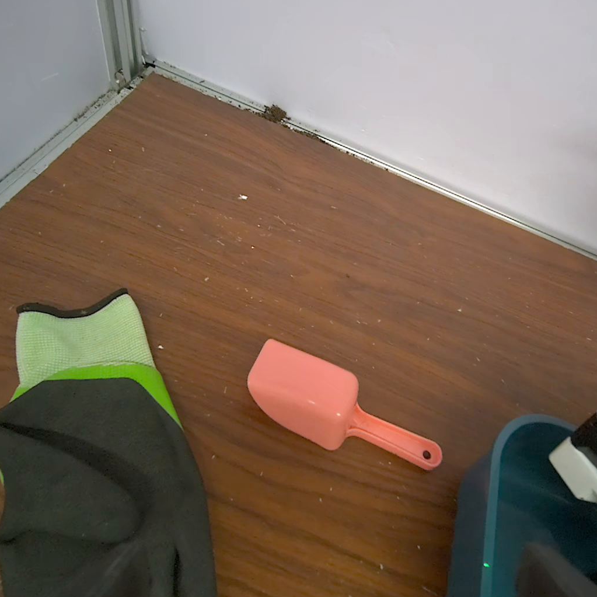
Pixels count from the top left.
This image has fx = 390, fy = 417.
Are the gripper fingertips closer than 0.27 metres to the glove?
yes
